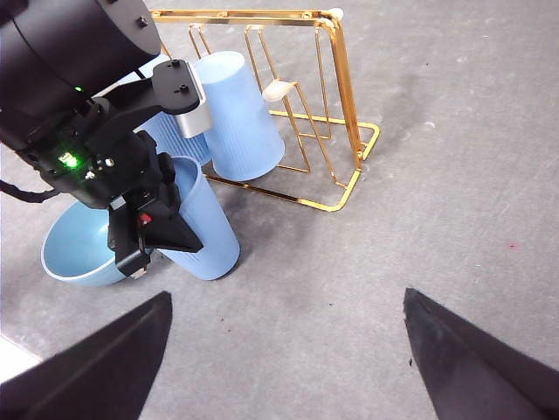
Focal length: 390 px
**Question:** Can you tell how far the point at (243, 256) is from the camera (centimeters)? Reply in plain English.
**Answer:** The range from the camera to the point at (243, 256) is 40.8 cm.

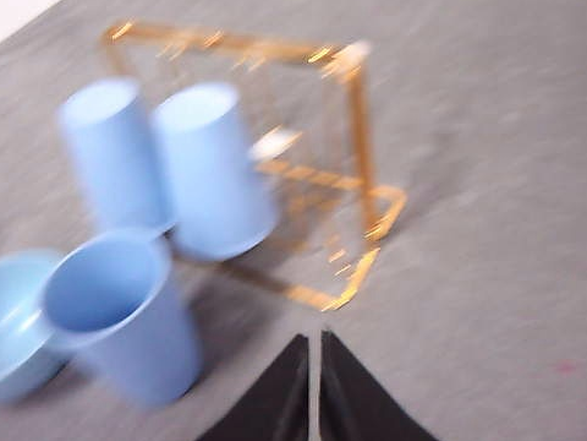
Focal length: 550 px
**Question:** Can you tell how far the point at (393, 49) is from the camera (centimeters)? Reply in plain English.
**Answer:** The range from the camera to the point at (393, 49) is 65.5 cm.

